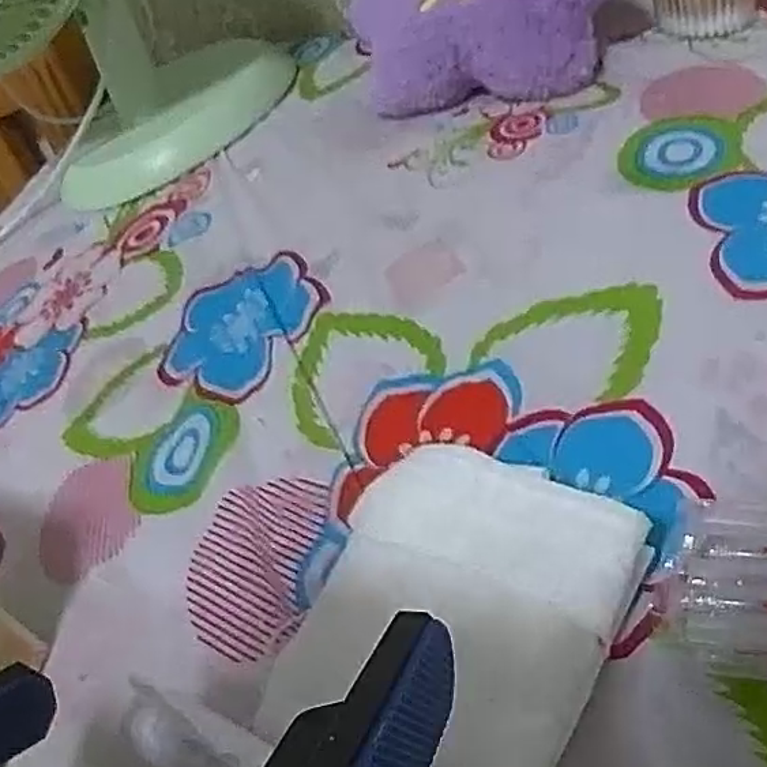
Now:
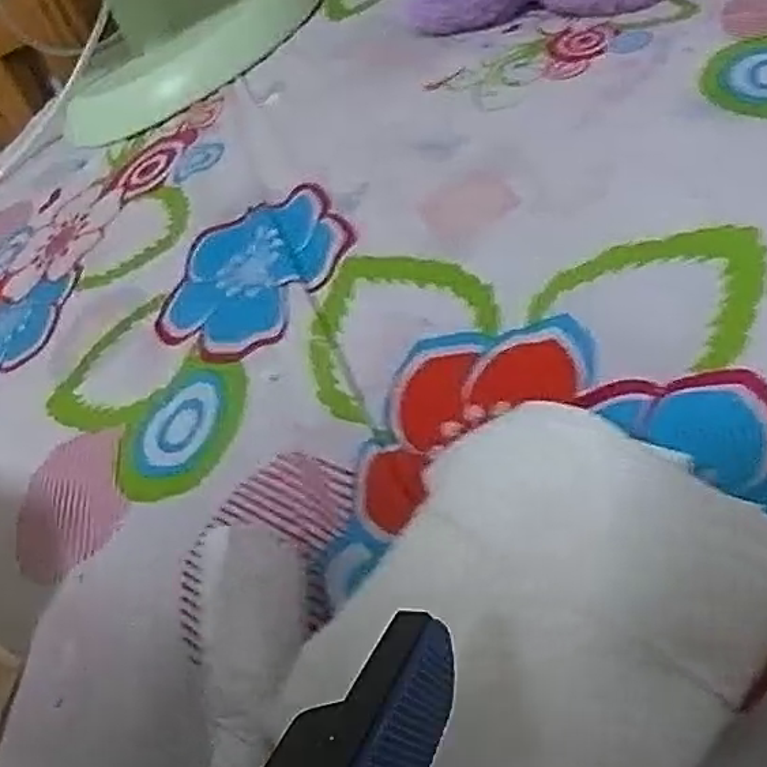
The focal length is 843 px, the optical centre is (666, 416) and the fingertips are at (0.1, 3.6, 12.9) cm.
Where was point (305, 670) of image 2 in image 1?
[293, 656]
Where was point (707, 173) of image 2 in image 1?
[619, 240]
